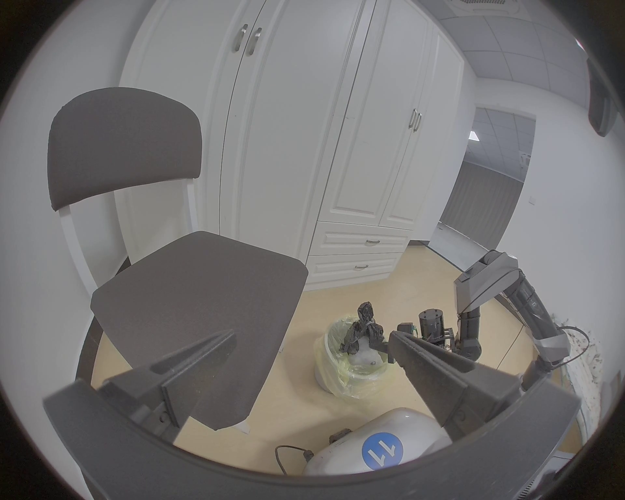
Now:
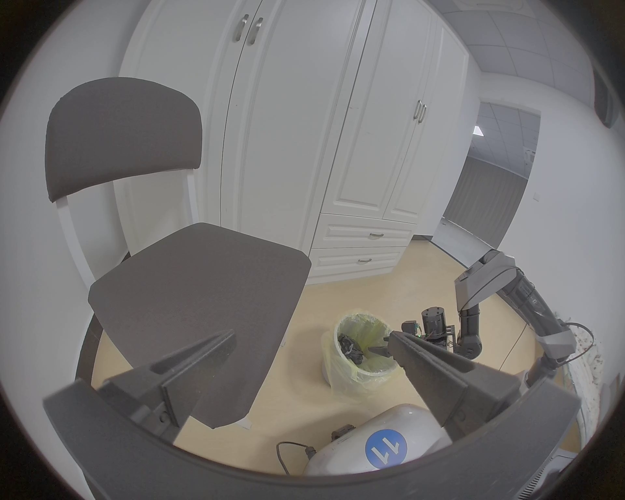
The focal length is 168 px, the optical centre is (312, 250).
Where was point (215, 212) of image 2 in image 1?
[214, 220]
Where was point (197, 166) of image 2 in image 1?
[197, 176]
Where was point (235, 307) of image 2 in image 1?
[235, 315]
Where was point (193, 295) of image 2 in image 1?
[194, 303]
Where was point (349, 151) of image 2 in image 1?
[345, 161]
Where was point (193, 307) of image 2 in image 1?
[195, 315]
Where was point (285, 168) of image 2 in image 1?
[283, 177]
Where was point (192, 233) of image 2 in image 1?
[192, 241]
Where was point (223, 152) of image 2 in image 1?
[222, 161]
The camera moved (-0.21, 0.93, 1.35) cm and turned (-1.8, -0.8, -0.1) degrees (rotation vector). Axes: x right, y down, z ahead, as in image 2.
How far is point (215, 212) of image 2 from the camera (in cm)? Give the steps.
Same point in image 1: (214, 220)
Lens distortion: too large to triangulate
Estimated depth ≈ 54.2 cm
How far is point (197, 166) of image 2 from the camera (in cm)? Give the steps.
Same point in image 1: (197, 176)
Lens distortion: too large to triangulate
Estimated depth ≈ 38.2 cm
